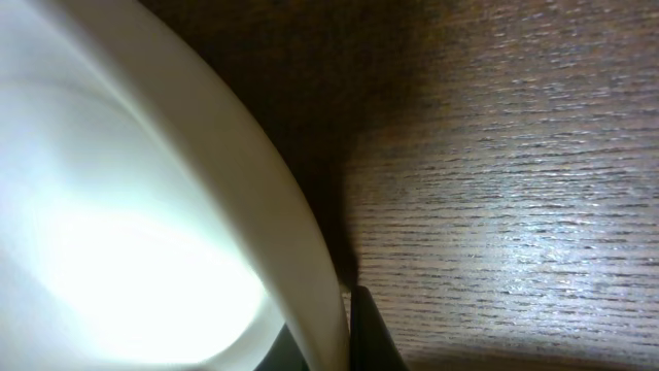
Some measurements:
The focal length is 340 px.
How far into the scene is the surface at (112, 291), counting from the camera, in millimetres? 119 mm
Q: distance between the surface at (68, 175) and the surface at (112, 291), in millimetres? 47 mm
What margin of depth does the surface at (68, 175) have over the surface at (230, 24), in millimetres? 22 mm
What's the spatial distance between the surface at (422, 156) and the surface at (230, 24), in millimetres? 53 mm
Could you estimate how far the surface at (422, 156) is from the camera, in millimetres? 79 mm
If you measured straight from the surface at (440, 278) to the surface at (516, 260) with a ruler, what would you get, in millimetres? 20 mm
